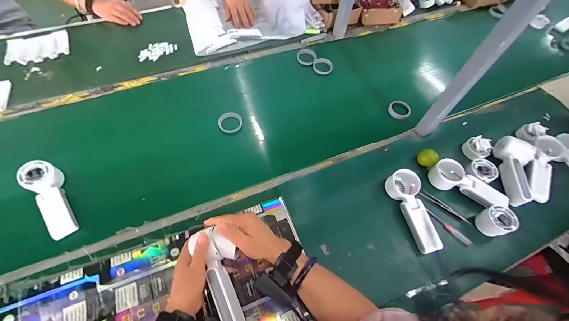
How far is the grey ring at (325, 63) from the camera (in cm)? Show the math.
Edge pixels: (312, 66), (333, 66)
Actual size across the view: about 6.6 cm
Size in the image = 333 - 312 = 21 px
Focal length: about 260 px
Depth = focal length * actual size / size in the image = 260 * 6.6 / 21 = 81.7 cm
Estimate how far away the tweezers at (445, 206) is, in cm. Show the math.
Edge pixels: (419, 191), (472, 224)
Actual size across the view: about 13.7 cm
Size in the image = sqrt((472 - 419)^2 + (224 - 191)^2) = 62 px
Depth = focal length * actual size / size in the image = 260 * 13.7 / 62 = 57.5 cm
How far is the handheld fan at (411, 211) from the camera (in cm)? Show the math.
Edge pixels: (395, 171), (435, 251)
Actual size across the view: about 18.5 cm
Size in the image = sqrt((435 - 395)^2 + (251 - 171)^2) = 89 px
Depth = focal length * actual size / size in the image = 260 * 18.5 / 89 = 54.0 cm
